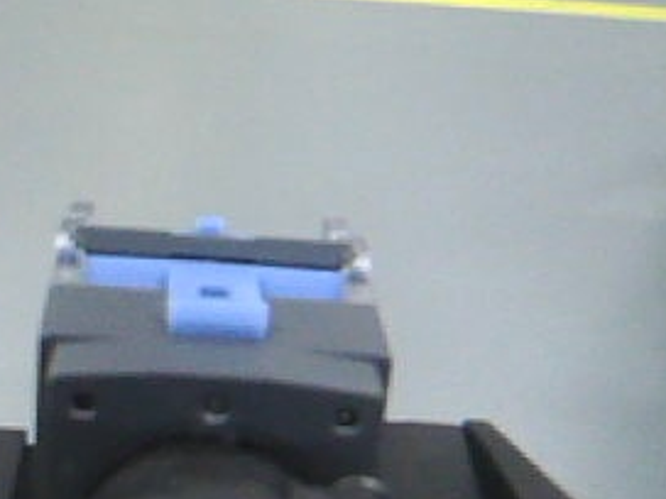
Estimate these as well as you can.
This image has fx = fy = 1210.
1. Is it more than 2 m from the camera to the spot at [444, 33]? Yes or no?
Yes
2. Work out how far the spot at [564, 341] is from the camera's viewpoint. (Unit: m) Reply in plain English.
Along the camera's viewing axis, the spot at [564, 341] is 1.76 m out.
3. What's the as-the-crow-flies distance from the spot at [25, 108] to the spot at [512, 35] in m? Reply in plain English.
The straight-line distance between the spot at [25, 108] and the spot at [512, 35] is 0.97 m.
